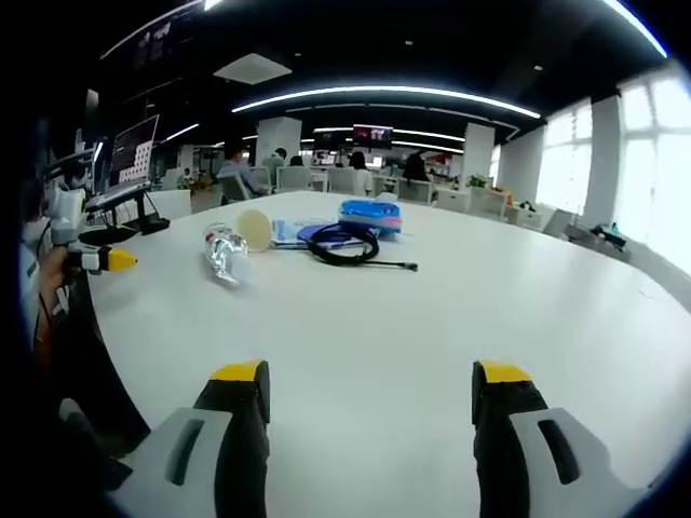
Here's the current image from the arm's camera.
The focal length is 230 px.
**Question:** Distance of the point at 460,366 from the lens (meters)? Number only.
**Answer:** 0.18

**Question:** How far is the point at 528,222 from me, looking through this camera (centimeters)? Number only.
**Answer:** 275

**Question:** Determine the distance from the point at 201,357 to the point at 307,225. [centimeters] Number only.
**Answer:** 37

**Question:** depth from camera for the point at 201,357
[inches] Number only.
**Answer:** 6

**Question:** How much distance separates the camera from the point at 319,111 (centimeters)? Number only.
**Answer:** 484

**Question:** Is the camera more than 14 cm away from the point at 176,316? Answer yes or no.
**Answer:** Yes

